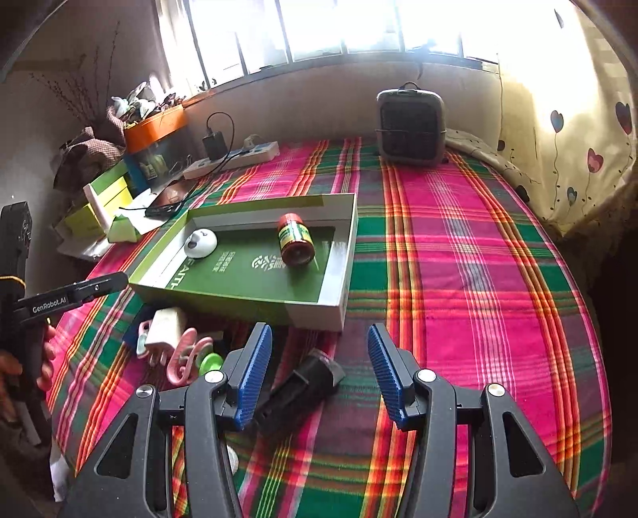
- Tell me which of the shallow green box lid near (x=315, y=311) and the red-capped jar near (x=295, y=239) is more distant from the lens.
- The more distant is the red-capped jar.
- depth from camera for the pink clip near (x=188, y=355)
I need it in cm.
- The camera is 16.6 centimetres from the pink clip near (x=188, y=355).
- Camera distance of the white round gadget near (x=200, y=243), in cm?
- It's 27.4 centimetres away.
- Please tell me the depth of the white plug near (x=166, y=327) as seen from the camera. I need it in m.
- 0.174 metres or so.
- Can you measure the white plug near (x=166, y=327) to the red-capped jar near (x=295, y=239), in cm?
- Estimated: 13.9 centimetres.
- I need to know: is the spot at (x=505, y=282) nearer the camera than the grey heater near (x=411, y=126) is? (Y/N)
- Y
